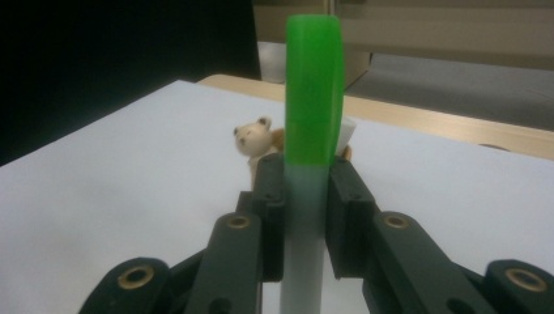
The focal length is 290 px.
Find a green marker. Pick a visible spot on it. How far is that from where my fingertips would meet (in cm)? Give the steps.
Where the fingertips would meet: at (299, 173), depth ~ 11.2 cm
Green marker: at (314, 42), depth ~ 6.4 cm
Ahead = object depth - fingertip depth = 6.4 - 11.2 = -4.8 cm
Right of the fingertips ~ 0.0 cm
Down from the fingertips ~ -3.2 cm
Distance = sqrt(ahead**2 + right**2 + down**2) = sqrt((-4.8)**2 + 0.0**2 + (-3.2)**2) = 5.8 cm
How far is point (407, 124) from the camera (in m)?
0.401
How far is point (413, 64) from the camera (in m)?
2.259
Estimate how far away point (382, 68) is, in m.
2.254
